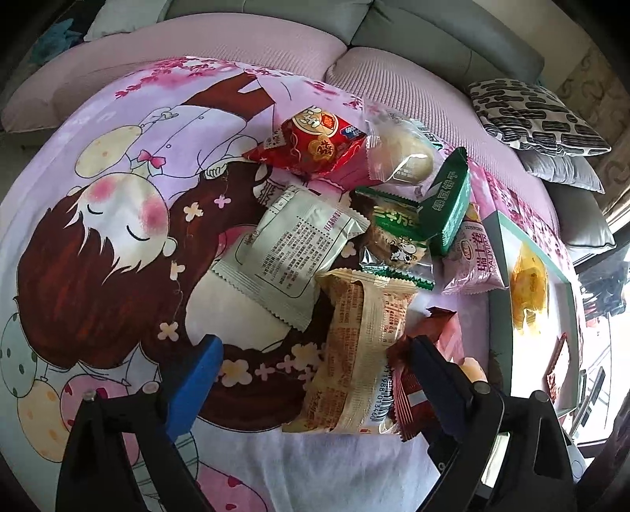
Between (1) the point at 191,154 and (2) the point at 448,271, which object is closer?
(1) the point at 191,154

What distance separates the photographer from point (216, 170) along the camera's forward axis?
15.5cm

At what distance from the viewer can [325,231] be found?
147 millimetres

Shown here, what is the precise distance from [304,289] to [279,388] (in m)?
0.06

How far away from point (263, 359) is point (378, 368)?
0.204 feet

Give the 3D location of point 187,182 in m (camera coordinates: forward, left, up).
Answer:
(0.145, 0.089, 0.062)

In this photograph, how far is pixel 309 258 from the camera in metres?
0.14

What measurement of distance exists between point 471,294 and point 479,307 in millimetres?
17

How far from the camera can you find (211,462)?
3.63 inches

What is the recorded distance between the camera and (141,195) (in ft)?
0.43

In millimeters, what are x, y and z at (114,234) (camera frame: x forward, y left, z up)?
(118, 131, 24)

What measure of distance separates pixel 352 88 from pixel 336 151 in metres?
0.30

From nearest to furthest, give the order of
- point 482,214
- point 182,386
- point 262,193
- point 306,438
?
point 182,386 < point 306,438 < point 262,193 < point 482,214

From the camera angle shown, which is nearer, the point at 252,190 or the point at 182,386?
the point at 182,386

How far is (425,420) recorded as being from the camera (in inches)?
4.06

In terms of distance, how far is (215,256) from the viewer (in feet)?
0.46

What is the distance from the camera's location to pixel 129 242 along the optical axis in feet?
0.40

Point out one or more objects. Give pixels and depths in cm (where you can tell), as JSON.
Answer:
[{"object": "red triangular packet", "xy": [315, 142], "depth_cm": 13.6}, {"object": "clear-wrapped bun", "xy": [401, 154]}, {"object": "beige wrapped cake", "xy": [362, 350], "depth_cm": 10.4}, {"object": "grey-white packet", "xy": [291, 252], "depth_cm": 13.7}]
